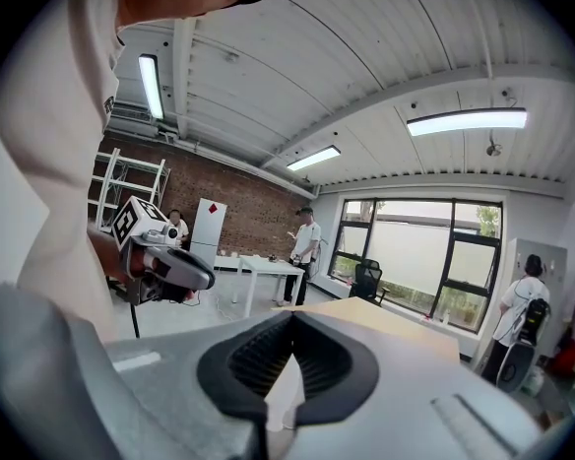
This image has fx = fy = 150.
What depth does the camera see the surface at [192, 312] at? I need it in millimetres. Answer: About 1684 millimetres
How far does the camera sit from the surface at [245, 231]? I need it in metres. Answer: About 4.02 metres
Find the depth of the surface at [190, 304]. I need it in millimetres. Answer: About 1831 millimetres
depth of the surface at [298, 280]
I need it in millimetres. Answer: About 2339 millimetres
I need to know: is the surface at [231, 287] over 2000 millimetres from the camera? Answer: Yep
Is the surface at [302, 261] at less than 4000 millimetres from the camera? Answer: Yep
